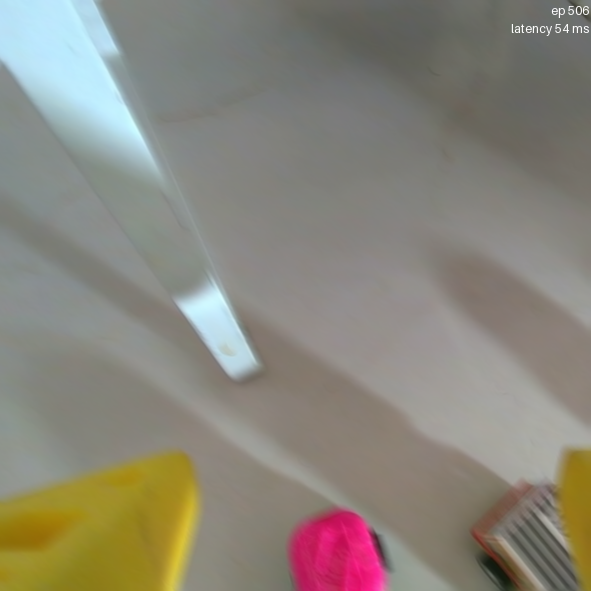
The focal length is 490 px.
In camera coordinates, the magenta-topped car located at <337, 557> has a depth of 139 millimetres.
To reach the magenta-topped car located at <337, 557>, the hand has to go left.
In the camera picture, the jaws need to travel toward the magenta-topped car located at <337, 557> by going down.
